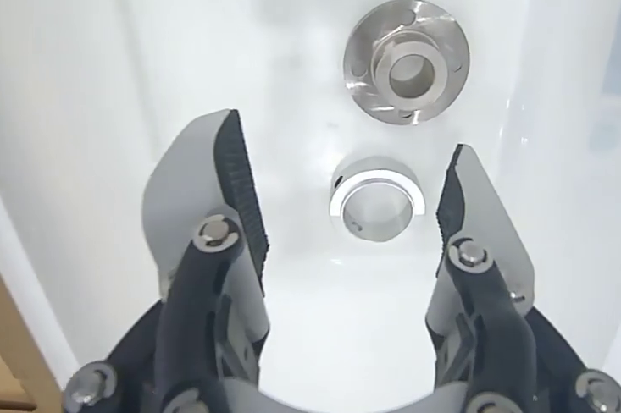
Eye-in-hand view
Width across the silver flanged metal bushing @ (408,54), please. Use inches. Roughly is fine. 2 inches or so.
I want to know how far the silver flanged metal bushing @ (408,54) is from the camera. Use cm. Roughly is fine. Estimated at 16 centimeters.
